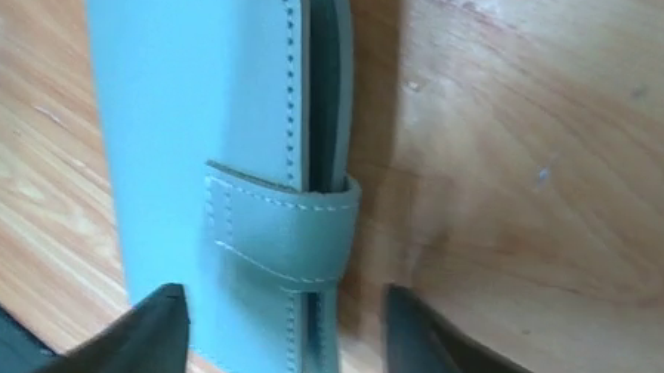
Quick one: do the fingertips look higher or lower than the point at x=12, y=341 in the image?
higher
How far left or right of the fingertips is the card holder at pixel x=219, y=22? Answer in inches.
0.5 in left
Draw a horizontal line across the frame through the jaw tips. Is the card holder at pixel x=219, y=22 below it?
no
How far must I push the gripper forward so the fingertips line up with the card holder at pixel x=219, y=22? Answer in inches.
1.1 in
